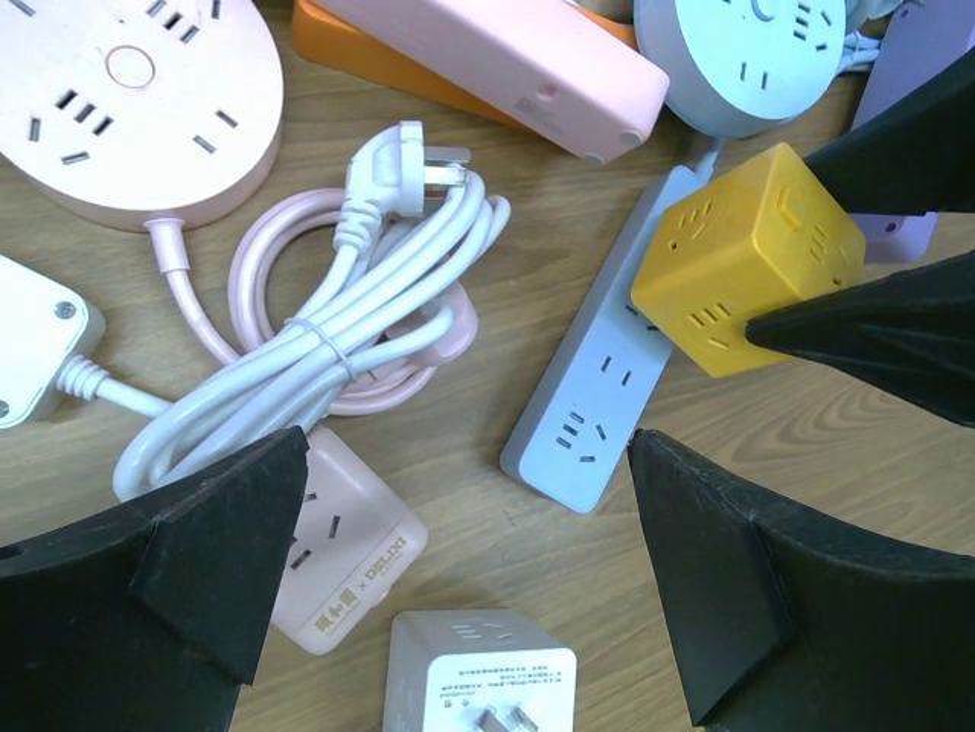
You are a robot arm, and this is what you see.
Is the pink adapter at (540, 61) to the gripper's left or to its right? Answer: Easy: right.
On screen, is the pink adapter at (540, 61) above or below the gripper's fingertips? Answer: In the photo, the pink adapter at (540, 61) is above the gripper's fingertips.
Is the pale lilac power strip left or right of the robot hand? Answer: From what I can see, right.
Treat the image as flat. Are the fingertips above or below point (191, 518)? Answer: The fingertips appear above point (191, 518) in the image.
